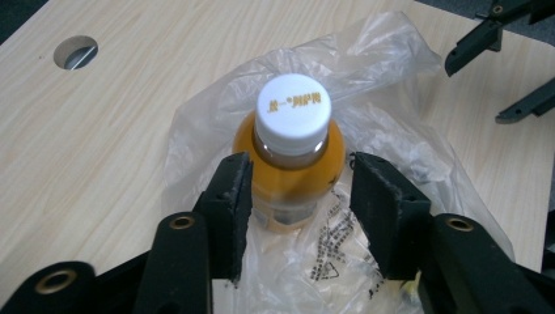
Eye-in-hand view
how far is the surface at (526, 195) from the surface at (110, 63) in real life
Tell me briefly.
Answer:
Around 0.456 metres, point to point.
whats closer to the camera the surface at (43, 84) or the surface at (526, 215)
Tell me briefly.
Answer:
The surface at (526, 215), I think.
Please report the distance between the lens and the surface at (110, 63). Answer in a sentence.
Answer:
It's 0.323 metres away.
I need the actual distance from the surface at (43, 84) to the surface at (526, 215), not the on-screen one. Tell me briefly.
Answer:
Best guess: 0.512 metres.
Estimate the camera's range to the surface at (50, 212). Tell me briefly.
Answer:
Close to 0.262 metres.
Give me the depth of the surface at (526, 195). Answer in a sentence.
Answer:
The surface at (526, 195) sits about 0.270 metres away.
